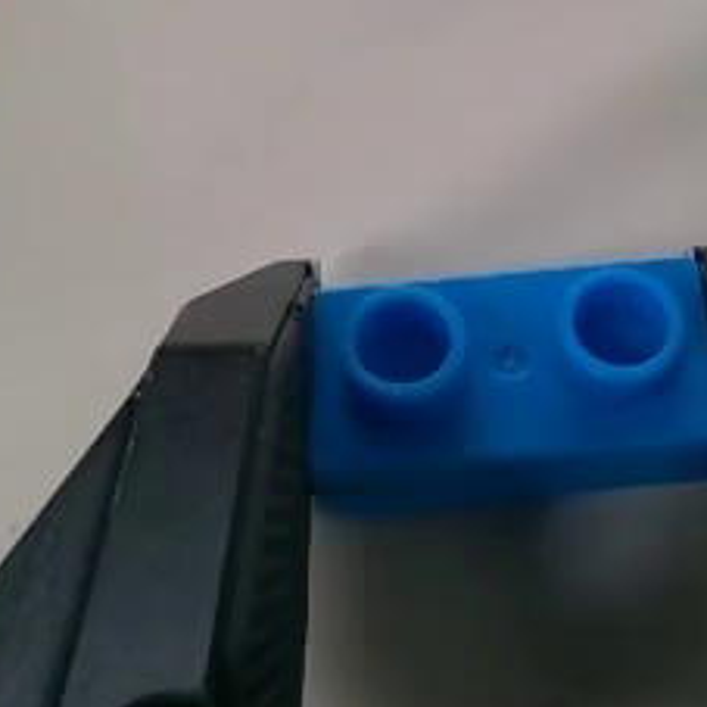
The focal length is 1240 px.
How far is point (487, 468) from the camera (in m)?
0.087
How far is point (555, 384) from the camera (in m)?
0.089
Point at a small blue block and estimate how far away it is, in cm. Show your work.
Position in the image: (474, 390)
Endpoints: (503, 276), (523, 496)
Span in pixels = √((523 - 503)² + (496 - 276)²) = 221 px
Actual span ≈ 1.6 cm
Depth = focal length × actual span / span in pixels = 1240 × 1.6 / 221 = 9.0 cm
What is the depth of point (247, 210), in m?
0.115
